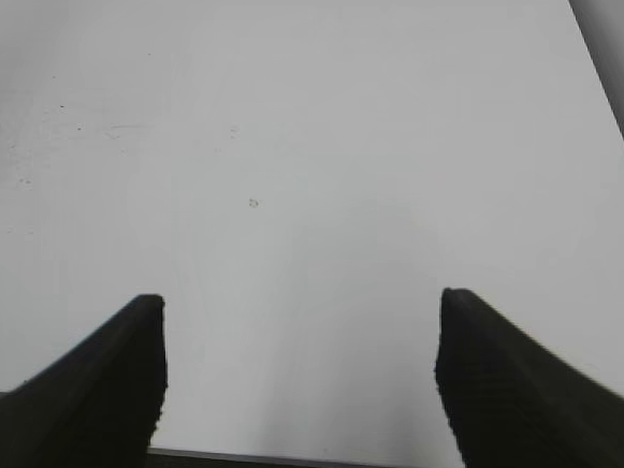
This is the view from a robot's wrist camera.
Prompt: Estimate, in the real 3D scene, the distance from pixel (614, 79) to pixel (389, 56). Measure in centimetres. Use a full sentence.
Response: Measured in 3D, the distance from pixel (614, 79) to pixel (389, 56) is 23.0 centimeters.

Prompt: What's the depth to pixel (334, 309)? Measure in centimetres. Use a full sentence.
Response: Relative to the camera, pixel (334, 309) sits at a depth of 36.5 centimeters.

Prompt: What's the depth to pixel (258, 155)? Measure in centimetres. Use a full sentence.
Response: The distance between the lens and pixel (258, 155) is 44.4 centimeters.

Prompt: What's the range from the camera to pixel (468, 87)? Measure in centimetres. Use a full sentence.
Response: Measured from the camera, pixel (468, 87) is 50.4 centimeters away.

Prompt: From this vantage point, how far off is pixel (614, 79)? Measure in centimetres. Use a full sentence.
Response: From where the picture was taken, pixel (614, 79) is about 53.5 centimeters away.

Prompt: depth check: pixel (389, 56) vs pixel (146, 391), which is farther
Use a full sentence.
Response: Of the two, pixel (389, 56) and pixel (146, 391), the farther is pixel (389, 56).

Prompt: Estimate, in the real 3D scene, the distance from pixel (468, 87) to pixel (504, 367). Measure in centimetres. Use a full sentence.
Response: The vector from pixel (468, 87) to pixel (504, 367) has a length of 46.1 centimeters.

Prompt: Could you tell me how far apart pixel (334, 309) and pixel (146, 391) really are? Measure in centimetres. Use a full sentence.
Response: The distance of pixel (334, 309) from pixel (146, 391) is about 26.5 centimeters.

